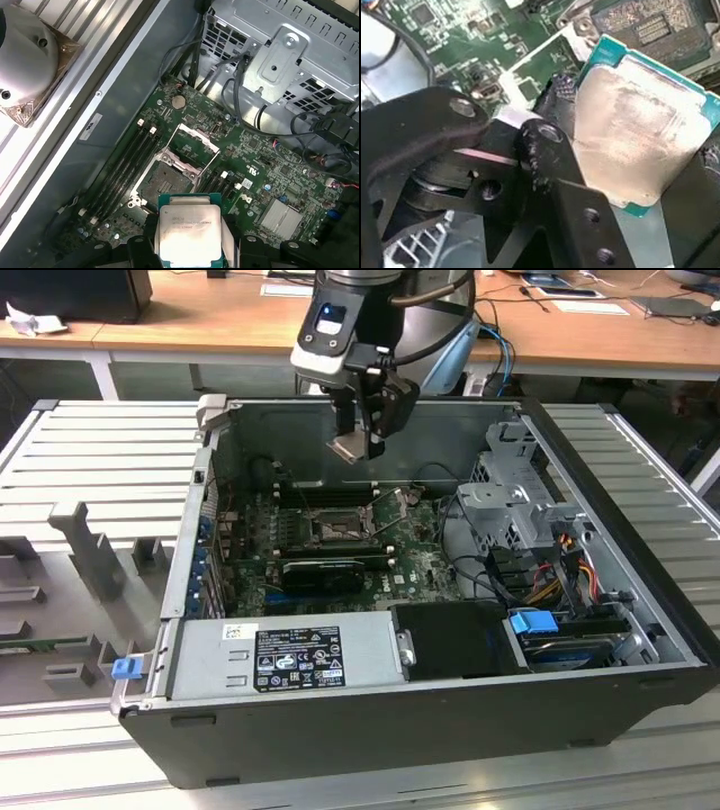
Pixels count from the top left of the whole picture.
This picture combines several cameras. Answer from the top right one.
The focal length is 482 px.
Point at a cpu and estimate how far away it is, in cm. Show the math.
Position in the image: (635, 134)
Edges: (575, 99), (687, 161)
Apparent span = √((687 - 575)² + (161 - 99)²) = 128 px
Physical span ≈ 4.0 cm
Depth = focal length · physical span / apparent span = 482 · 4.0 / 128 = 15.1 cm
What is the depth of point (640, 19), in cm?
28.7
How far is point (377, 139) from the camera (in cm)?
8.2
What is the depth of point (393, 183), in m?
0.084
